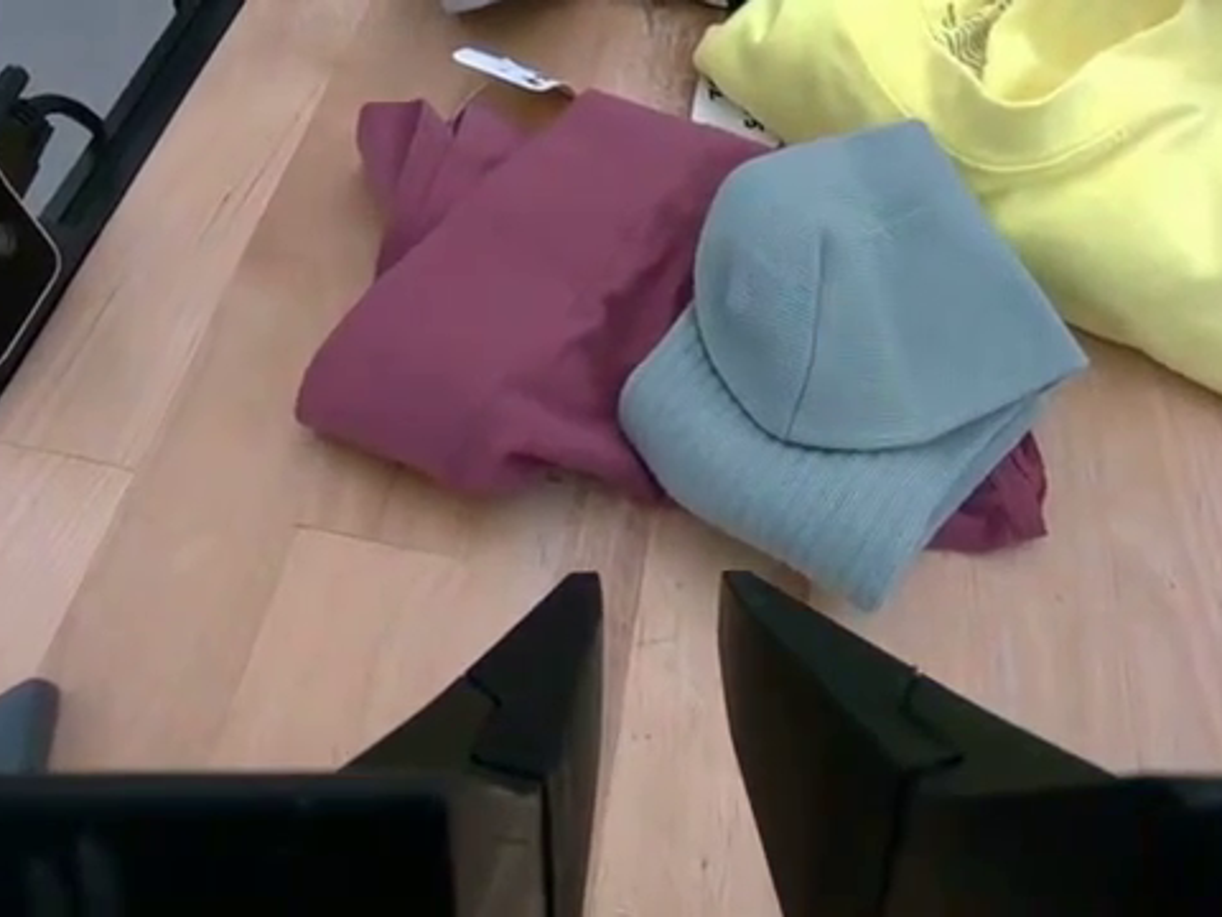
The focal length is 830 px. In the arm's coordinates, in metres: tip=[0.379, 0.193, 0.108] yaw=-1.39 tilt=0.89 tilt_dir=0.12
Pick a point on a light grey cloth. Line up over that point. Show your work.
Light grey cloth: at (831, 403)
Spot straight below the gripper: (588, 760)
Offset right in the image ≈ 0.059 m
Offset up in the image ≈ 0.080 m
Image right, in the arm's axes = (cos(yaw), sin(yaw)) = (cos(-1.39), sin(-1.39)) = (0.180, -0.984)
Image up, in the arm's axes = (-sin(yaw), cos(yaw)) = (0.984, 0.180)
Move = offset right * image right + offset up * image up = 0.059 * (0.180, -0.984) + 0.080 * (0.984, 0.180) = (0.089, -0.044) m
Target = tip + move = (0.379, 0.193) + (0.089, -0.044) = (0.468, 0.149) m
Length of the move = sqrt(0.089^2 + (-0.044)^2) = 0.099 m
Lined up before the move (within 0.02 m)? 0.099 >= 0.02, so no
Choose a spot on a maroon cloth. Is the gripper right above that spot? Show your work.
Maroon cloth: at (525, 301)
Spot straight below the gripper: (588, 760)
Offset right in the image ≈ -0.019 m
Offset up in the image ≈ 0.111 m
Image right, in the arm's axes = (cos(yaw), sin(yaw)) = (cos(-1.39), sin(-1.39)) = (0.180, -0.984)
Image up, in the arm's axes = (-sin(yaw), cos(yaw)) = (0.984, 0.180)
Move = offset right * image right + offset up * image up = -0.019 * (0.180, -0.984) + 0.111 * (0.984, 0.180) = (0.106, 0.039) m
Target = tip + move = (0.379, 0.193) + (0.106, 0.039) = (0.485, 0.232) m
Length of the move = sqrt(0.106^2 + 0.039^2) = 0.113 m
Lined up (within 0.02 m)? 0.113 >= 0.02, so no
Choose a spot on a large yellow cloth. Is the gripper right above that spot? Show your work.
Large yellow cloth: at (1159, 128)
Spot straight below the gripper: (588, 760)
Offset right in the image ≈ 0.171 m
Offset up in the image ≈ 0.175 m
Image right, in the arm's axes = (cos(yaw), sin(yaw)) = (cos(-1.39), sin(-1.39)) = (0.180, -0.984)
Image up, in the arm's axes = (-sin(yaw), cos(yaw)) = (0.984, 0.180)
Move = offset right * image right + offset up * image up = 0.171 * (0.180, -0.984) + 0.175 * (0.984, 0.180) = (0.203, -0.137) m
Target = tip + move = (0.379, 0.193) + (0.203, -0.137) = (0.582, 0.056) m
Length of the move = sqrt(0.203^2 + (-0.137)^2) = 0.245 m
Lined up (within 0.02 m)? 0.245 >= 0.02, so no
